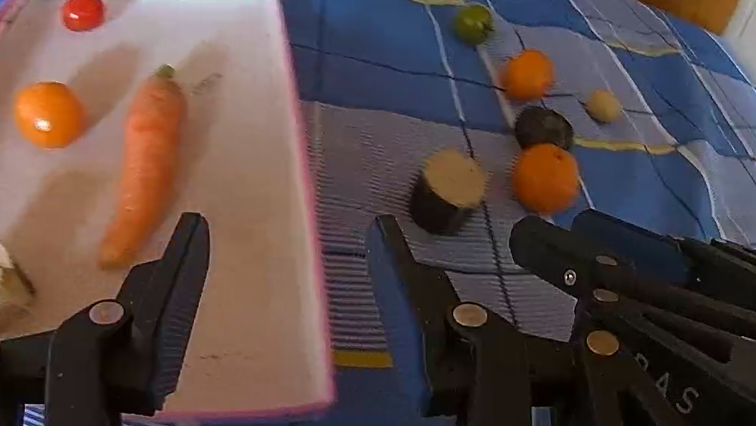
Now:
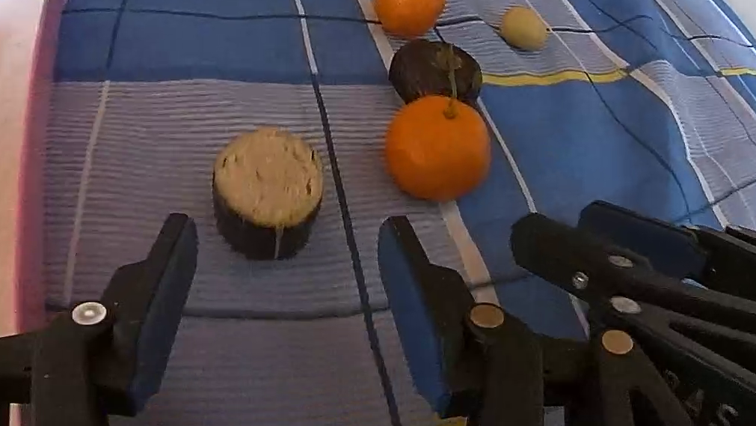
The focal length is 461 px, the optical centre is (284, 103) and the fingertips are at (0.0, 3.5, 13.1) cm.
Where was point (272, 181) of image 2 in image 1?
[459, 183]
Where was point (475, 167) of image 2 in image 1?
[569, 196]
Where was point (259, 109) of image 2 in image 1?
[429, 139]
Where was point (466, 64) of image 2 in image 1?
[566, 127]
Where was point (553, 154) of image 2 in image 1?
[615, 200]
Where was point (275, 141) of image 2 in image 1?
[459, 158]
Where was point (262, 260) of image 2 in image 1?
[436, 234]
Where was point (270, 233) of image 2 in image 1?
[451, 217]
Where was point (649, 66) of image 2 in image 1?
[693, 144]
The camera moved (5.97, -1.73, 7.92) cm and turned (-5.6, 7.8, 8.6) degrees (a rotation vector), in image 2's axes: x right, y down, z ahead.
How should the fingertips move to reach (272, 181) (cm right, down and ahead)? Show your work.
Match in image 1: (459, 183)
Lens distortion: too large to triangulate
Depth ~ 13.7 cm
Right of the camera = (x - centre x) * depth / focal length = (272 - 284) * 13.7 / 461 = -0.4 cm
Down from the camera = (y - centre y) * depth / focal length = (181 - 103) * 13.7 / 461 = 2.3 cm
Offset = (right, down, depth) - fingertips = (-0.4, 2.3, 13.7) - (0.0, 3.5, 13.1) = (-0.4, -1.2, 0.6) cm
Between the fingers? maybe
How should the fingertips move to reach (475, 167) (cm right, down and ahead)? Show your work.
Match in image 1: (569, 196)
Lens distortion: too large to triangulate
Depth ~ 15.4 cm
Right of the camera ~ 6.9 cm
Down from the camera ~ 2.3 cm
Offset = (right, down, depth) - fingertips = (6.9, 2.3, 15.4) - (0.0, 3.5, 13.1) = (6.9, -1.2, 2.3) cm
Between the fingers? no
